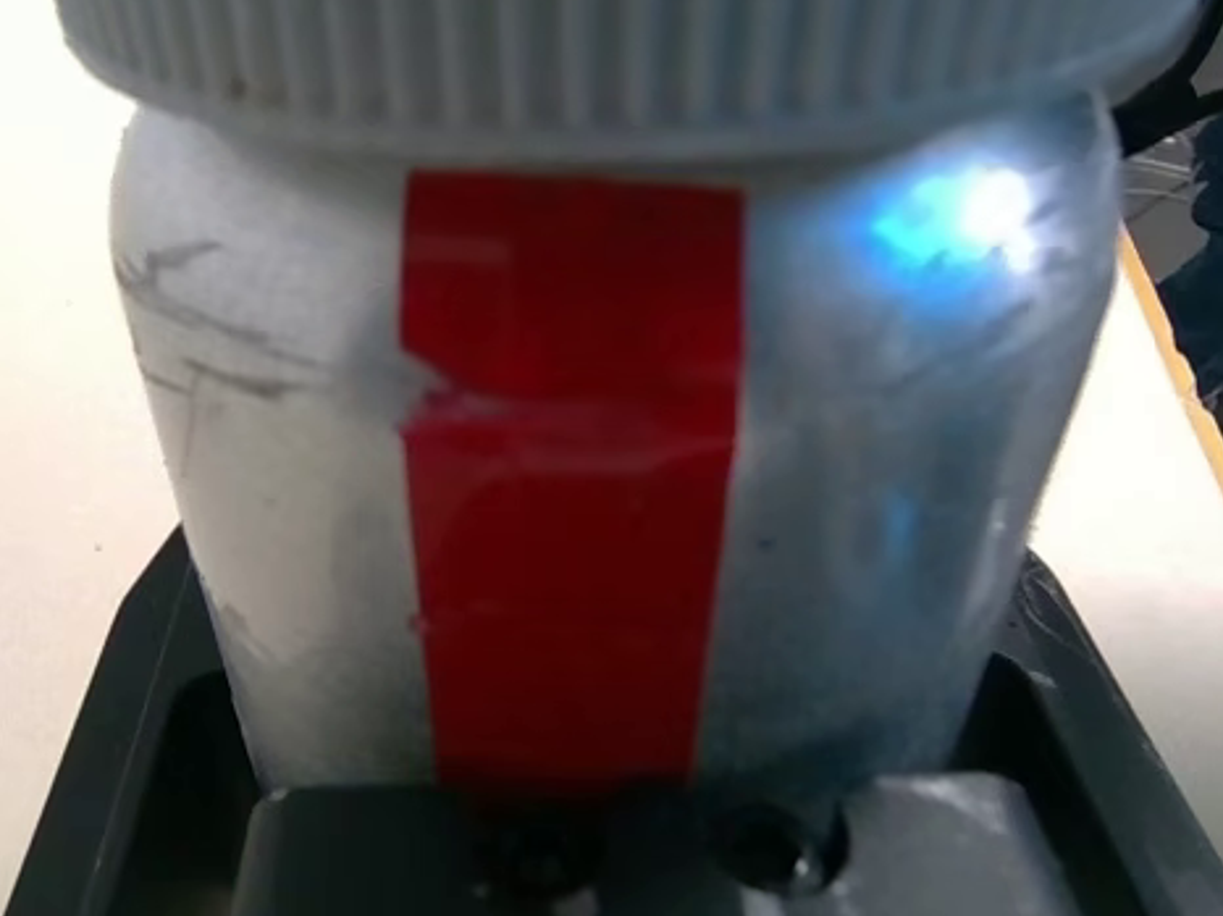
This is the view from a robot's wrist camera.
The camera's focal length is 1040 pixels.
narrower than 4 cm, the red strip at (570, 507)?
Yes.
How far off is the red strip at (570, 507) from whoever took this picture in centimetres? A rough figure will do. Digits only.
6
